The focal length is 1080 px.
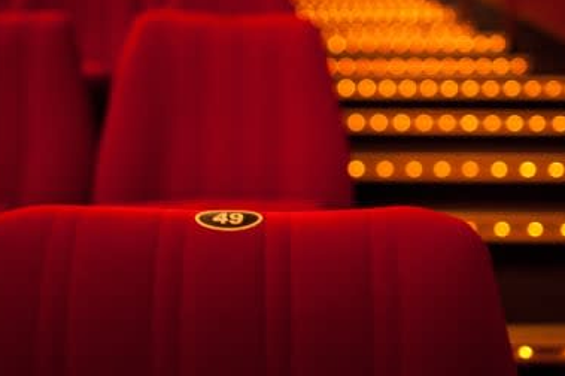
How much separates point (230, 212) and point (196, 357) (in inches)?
4.5

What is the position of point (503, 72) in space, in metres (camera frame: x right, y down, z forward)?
(0.65, -0.34, 3.13)

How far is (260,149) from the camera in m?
1.73

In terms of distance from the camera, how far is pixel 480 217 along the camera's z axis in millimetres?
2056

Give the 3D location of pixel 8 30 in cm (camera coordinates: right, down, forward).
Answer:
(-46, -26, 183)

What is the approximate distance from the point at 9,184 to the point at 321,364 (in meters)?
1.12

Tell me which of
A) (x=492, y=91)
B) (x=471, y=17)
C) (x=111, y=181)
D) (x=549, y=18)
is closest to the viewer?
(x=111, y=181)

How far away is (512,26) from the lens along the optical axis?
3505mm

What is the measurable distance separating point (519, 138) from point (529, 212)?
0.53 meters

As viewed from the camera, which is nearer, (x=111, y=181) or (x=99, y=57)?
(x=111, y=181)

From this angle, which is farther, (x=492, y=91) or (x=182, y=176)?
(x=492, y=91)

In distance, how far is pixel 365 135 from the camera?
2562 millimetres

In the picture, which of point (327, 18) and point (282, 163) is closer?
point (282, 163)

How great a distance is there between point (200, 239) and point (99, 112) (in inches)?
69.9

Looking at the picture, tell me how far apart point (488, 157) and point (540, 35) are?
1173 mm

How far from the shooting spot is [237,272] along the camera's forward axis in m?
0.79

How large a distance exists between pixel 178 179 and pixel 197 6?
96cm

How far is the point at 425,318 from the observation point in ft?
2.53

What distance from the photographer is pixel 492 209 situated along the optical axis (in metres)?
2.13

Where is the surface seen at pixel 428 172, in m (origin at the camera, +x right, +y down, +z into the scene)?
(0.31, -0.03, 2.28)

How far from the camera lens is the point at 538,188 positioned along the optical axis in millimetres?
2260

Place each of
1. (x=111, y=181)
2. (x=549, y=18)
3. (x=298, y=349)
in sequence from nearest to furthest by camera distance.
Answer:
(x=298, y=349) < (x=111, y=181) < (x=549, y=18)

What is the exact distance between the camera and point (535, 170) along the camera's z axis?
226 cm
